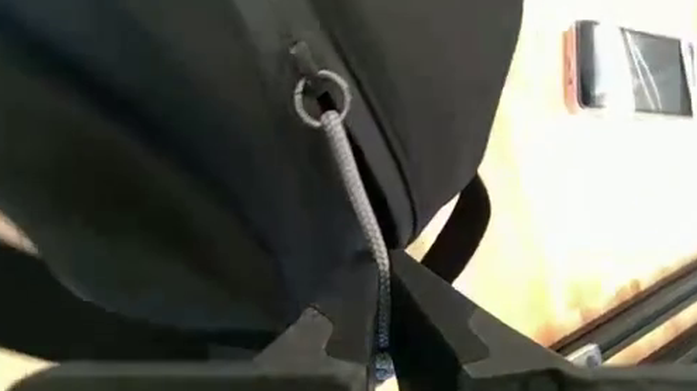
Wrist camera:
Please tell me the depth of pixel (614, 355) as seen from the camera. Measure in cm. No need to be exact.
about 35 centimeters
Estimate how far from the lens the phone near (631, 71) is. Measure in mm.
about 375 millimeters
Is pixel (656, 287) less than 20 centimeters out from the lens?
no
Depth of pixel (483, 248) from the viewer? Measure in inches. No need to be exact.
about 12 inches
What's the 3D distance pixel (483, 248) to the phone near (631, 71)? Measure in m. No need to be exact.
about 0.21 meters
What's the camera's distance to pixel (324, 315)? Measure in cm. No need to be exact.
about 7 centimeters
